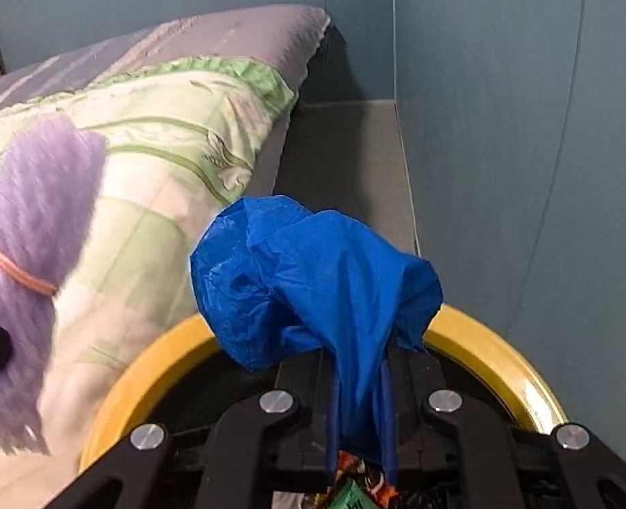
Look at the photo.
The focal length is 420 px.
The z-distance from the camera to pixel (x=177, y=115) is 58 centimetres.
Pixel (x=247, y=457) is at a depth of 7 centimetres.
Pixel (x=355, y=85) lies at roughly 167 centimetres from the camera.
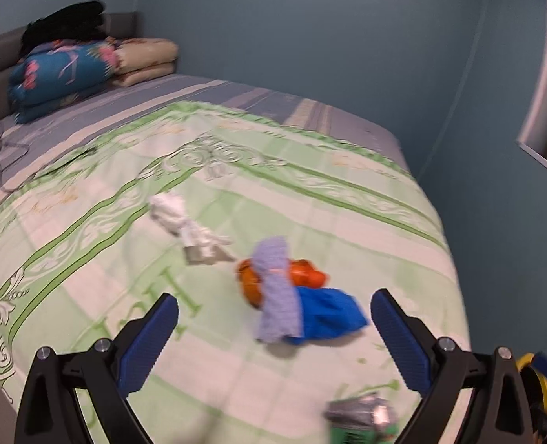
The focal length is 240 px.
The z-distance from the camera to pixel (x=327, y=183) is 53 centimetres.
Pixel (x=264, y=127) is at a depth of 72 centimetres.
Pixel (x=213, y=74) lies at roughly 156 centimetres from the camera.
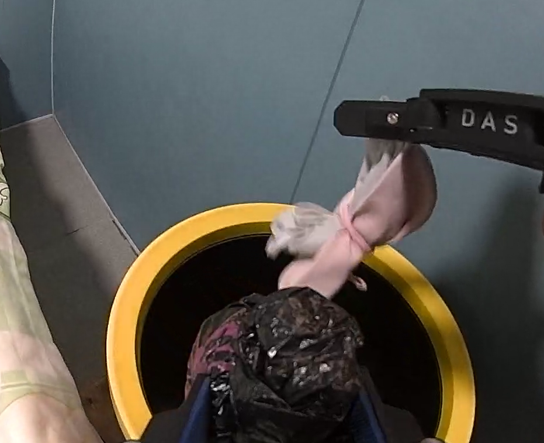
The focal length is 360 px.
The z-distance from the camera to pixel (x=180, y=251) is 26 centimetres.
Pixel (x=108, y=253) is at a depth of 92 centimetres.
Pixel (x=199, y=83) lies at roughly 52 centimetres from the camera.
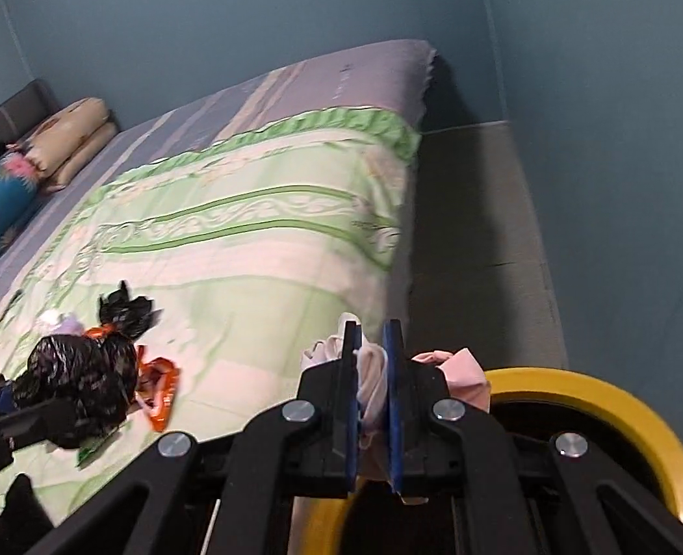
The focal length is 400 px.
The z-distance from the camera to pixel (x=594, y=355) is 55 centimetres.
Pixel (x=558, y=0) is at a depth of 40 centimetres.
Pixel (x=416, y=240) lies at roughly 125 centimetres from the camera.
